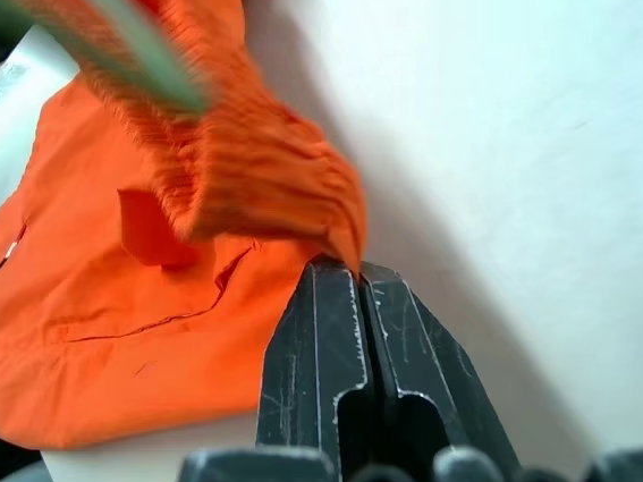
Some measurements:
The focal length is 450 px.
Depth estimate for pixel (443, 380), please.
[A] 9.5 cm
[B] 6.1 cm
[B] 6.1 cm

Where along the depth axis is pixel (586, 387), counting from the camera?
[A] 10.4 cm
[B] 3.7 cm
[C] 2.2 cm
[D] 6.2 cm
[A] 10.4 cm

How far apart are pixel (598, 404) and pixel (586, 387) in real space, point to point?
0.4 cm

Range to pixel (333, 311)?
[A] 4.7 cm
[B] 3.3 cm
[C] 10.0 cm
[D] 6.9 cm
[D] 6.9 cm

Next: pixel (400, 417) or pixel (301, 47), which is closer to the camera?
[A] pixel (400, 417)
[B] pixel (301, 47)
[A] pixel (400, 417)

